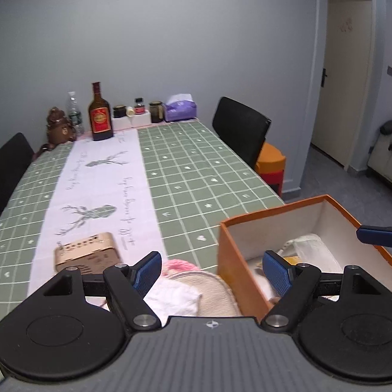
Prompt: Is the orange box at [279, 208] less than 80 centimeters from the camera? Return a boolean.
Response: true

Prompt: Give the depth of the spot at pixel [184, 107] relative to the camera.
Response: about 99.7 centimeters

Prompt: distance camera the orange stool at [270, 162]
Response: about 104.5 centimeters

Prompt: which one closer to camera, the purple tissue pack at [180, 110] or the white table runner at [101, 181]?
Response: the white table runner

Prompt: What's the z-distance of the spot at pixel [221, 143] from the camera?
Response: about 79.8 centimeters

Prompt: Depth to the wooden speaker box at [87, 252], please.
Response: about 31.0 centimeters

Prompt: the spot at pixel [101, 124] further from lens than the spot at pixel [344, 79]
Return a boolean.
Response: false

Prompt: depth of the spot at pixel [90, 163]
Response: about 70.7 centimeters

